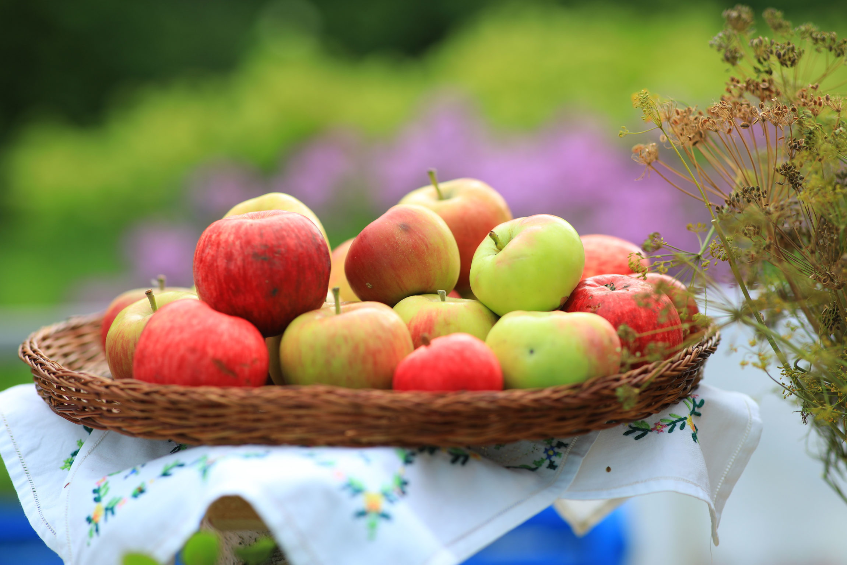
The distance from the camera to the green apple with blush at pixel x=345, y=346 comes out to 18.2 in.
The distance from the camera to the yellow-green apple at pixel x=553, y=347 comes out to 18.0 in.
The distance from the camera to the red apple at pixel x=262, y=268 comes out to 19.3 in.
